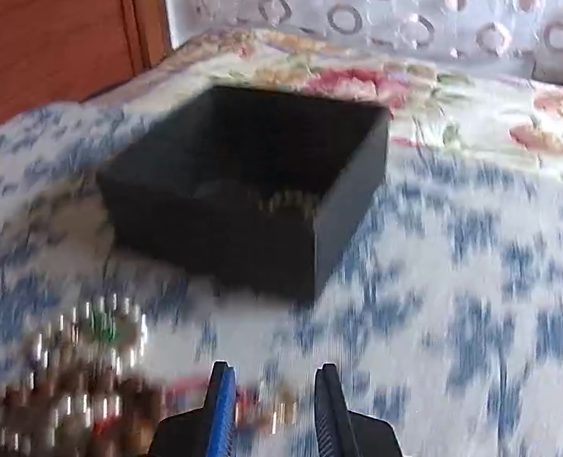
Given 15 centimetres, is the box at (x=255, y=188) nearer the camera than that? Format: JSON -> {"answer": false}
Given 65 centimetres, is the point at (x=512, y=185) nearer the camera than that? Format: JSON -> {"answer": true}
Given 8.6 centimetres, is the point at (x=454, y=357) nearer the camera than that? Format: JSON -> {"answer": false}
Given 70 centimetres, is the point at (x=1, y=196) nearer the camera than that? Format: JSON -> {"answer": true}
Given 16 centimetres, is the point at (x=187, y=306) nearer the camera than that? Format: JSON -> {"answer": false}
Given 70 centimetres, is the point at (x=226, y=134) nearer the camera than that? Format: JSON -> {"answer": true}
